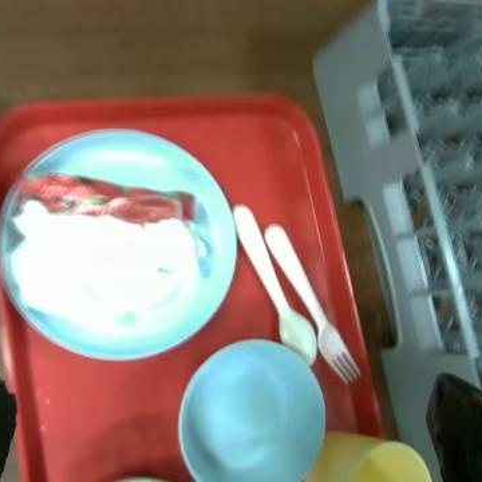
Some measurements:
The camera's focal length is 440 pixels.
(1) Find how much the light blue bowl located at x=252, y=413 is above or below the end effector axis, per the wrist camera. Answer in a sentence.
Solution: The TCP, moving up or down in the tool frame to center on the light blue bowl located at x=252, y=413, needs to go 0.22 meters down.
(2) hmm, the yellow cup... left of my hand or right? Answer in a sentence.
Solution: To center on the yellow cup, the arm must translate right.
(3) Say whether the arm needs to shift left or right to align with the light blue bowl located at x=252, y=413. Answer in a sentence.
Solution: To center on the light blue bowl located at x=252, y=413, the arm must translate right.
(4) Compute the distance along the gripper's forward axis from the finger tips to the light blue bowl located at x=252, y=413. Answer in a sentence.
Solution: The remaining forward travel before the fingers are even with the light blue bowl located at x=252, y=413 is 0.20 meters.
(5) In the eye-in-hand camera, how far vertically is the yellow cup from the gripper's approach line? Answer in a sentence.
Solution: Relative to where the jaws point in the wrist view, the yellow cup is 0.21 meters down.
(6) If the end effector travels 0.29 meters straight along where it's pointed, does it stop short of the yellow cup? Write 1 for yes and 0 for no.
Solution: 0
